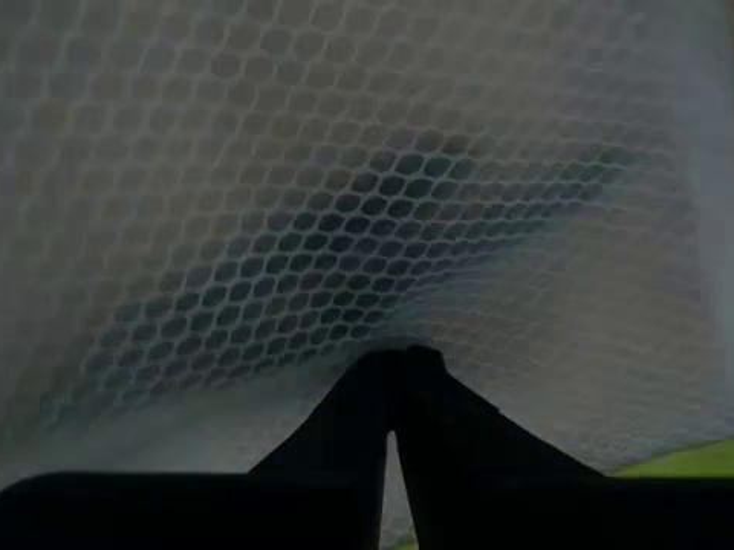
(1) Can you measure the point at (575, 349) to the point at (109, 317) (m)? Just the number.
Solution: 0.099
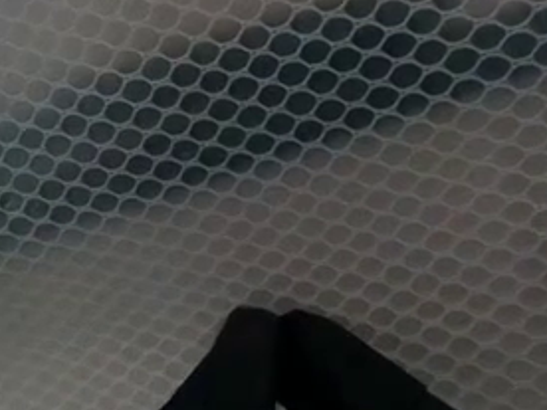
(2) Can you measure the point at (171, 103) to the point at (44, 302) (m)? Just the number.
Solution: 0.042
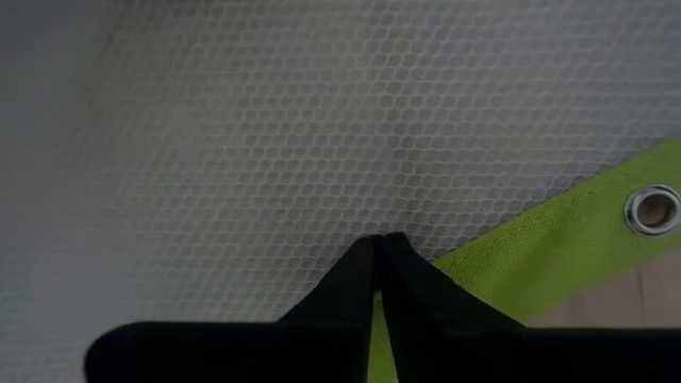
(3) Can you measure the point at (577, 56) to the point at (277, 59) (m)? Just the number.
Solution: 0.085
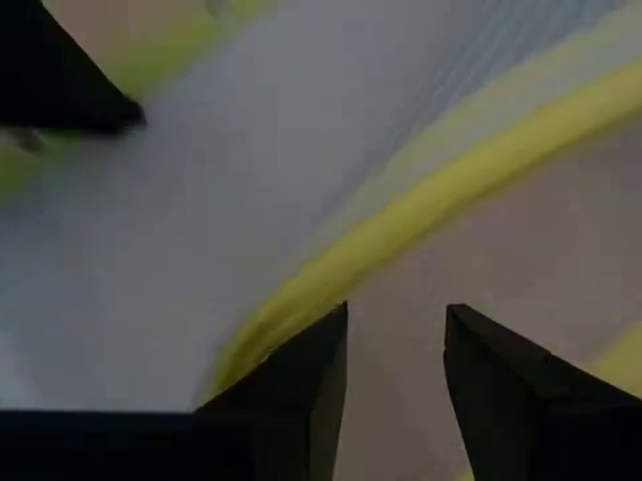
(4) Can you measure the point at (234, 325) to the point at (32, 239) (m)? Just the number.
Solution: 0.106
